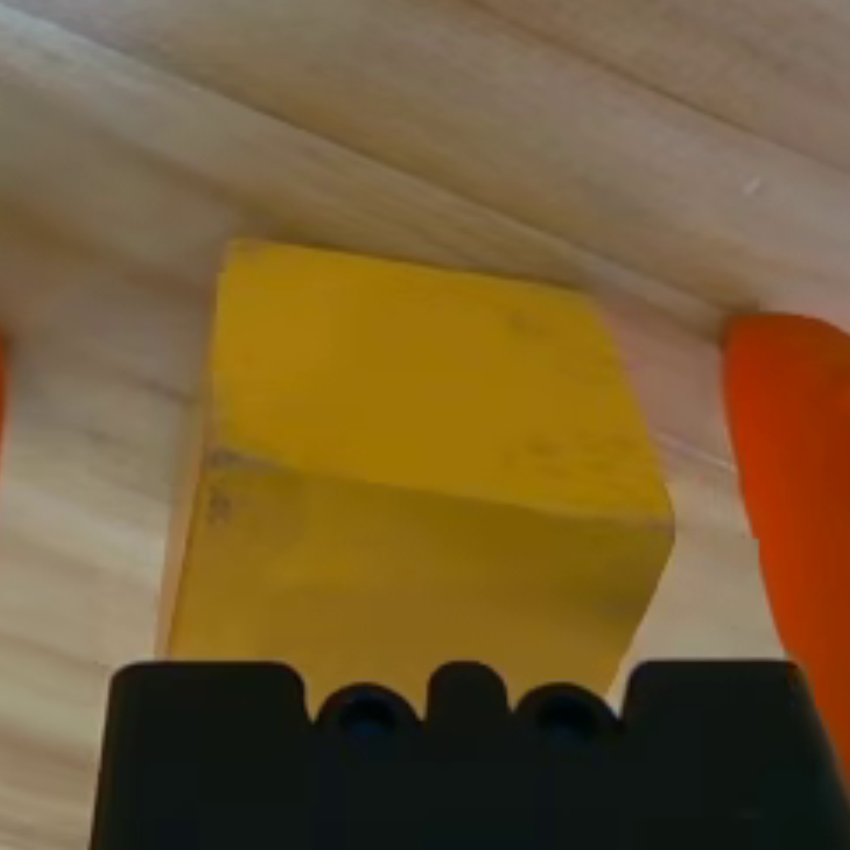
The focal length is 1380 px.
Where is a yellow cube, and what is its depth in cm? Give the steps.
Pixel: (425, 466)
Endpoints: (190, 458), (670, 532)
Span in the image = sqrt((670 - 190)^2 + (532 - 458)^2) = 486 px
Physical span: about 4.0 cm
Distance from the camera = focal length * physical span / span in the image = 1380 * 4.0 / 486 = 11.4 cm
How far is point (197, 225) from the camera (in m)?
0.141
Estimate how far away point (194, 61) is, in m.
0.132
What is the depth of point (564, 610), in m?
0.117
